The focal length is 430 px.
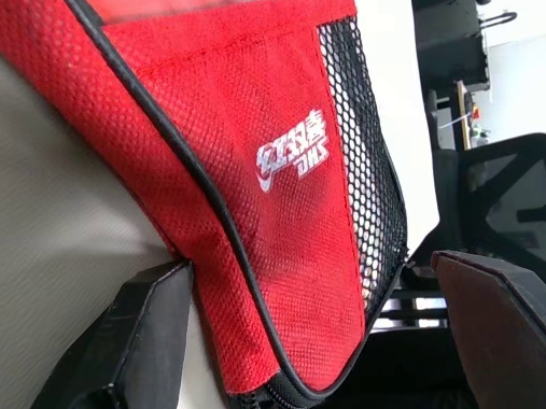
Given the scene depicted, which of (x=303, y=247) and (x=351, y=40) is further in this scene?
(x=351, y=40)

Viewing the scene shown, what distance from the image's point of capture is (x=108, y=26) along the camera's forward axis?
7.9 centimetres

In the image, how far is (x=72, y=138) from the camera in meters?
0.084

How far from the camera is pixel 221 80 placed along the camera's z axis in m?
0.106

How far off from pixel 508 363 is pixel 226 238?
0.205 feet

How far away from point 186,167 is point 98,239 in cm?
2.4

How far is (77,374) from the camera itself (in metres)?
0.061

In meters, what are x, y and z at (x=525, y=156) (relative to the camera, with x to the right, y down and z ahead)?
(0.627, -0.119, 1.055)

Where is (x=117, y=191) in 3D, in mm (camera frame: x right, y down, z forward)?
(-34, -3, 93)

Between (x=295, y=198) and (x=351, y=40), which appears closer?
(x=295, y=198)

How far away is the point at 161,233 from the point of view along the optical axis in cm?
9.9

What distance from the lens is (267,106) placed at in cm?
12.4

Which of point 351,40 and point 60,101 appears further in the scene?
point 351,40

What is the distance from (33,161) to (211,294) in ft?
0.162

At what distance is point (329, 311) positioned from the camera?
15.7 cm

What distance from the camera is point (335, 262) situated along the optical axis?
16.4 cm

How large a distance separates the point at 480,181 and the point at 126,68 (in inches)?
45.20
